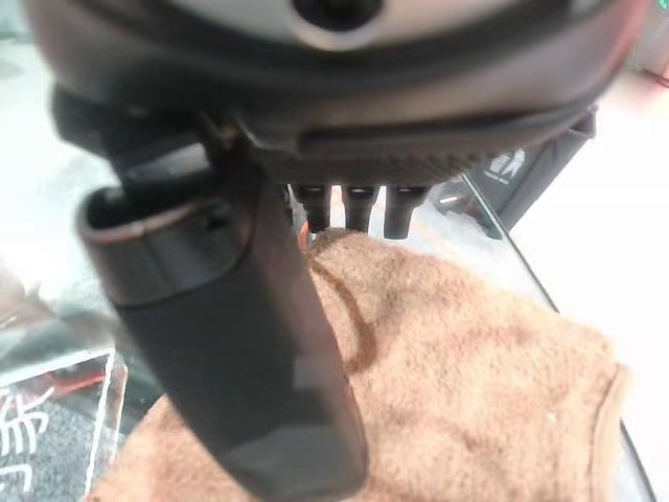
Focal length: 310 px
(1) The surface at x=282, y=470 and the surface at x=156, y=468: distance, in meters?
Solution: It comes to 0.056 m.
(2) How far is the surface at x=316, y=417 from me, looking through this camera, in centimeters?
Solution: That's 7.9 cm.
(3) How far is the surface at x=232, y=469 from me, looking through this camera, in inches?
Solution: The camera is 3.0 in from the surface at x=232, y=469.
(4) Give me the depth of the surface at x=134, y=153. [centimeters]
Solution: It's about 5.1 cm away.
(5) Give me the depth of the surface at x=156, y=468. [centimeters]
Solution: I'd say 10.7 cm.
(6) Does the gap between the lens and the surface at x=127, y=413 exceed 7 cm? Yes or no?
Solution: yes
